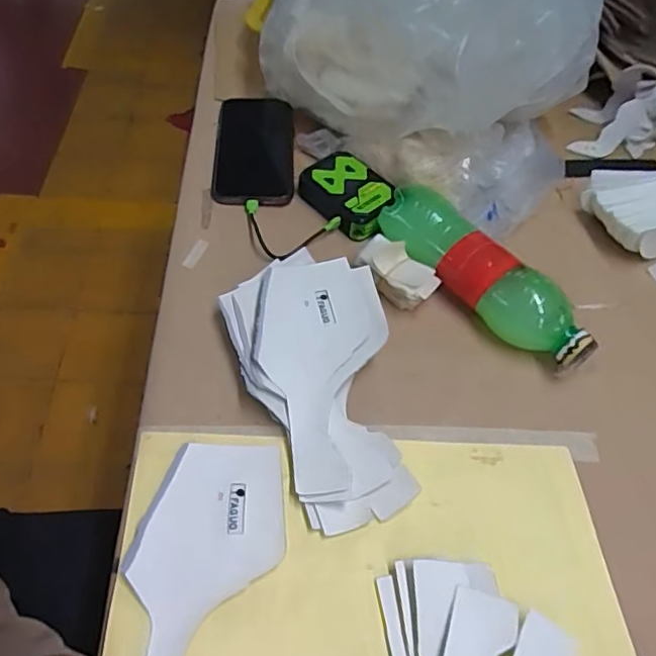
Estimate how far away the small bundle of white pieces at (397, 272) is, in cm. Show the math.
Endpoints: (363, 245), (427, 299)
True span: about 7.2 cm
Span in pixels = sqrt((427 - 363)^2 + (299 - 245)^2) = 84 px
Focal length: about 570 px
Depth = focal length * true span / span in pixels = 570 * 7.2 / 84 = 48.9 cm
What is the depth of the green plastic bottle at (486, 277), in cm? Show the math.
Endpoints: (386, 205), (586, 357)
True span: about 21.0 cm
Span in pixels = sqrt((586 - 386)^2 + (357 - 205)^2) = 251 px
Depth = focal length * true span / span in pixels = 570 * 21.0 / 251 = 47.7 cm
